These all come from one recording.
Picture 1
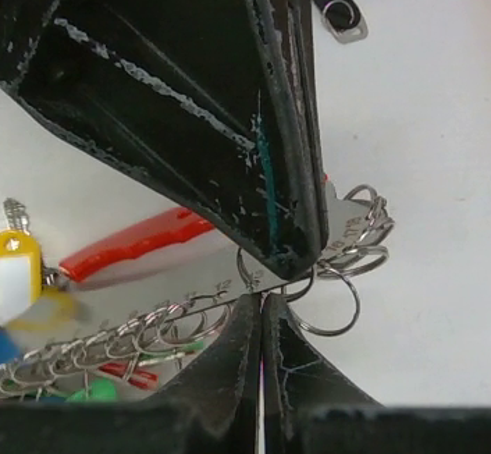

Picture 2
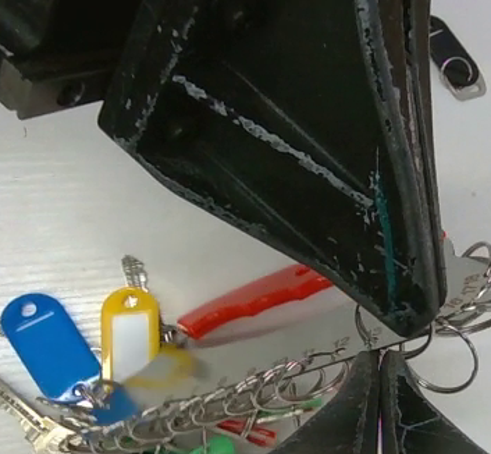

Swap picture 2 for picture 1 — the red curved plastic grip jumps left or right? left
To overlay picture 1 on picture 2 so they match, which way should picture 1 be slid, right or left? right
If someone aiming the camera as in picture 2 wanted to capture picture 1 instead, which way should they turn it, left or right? right
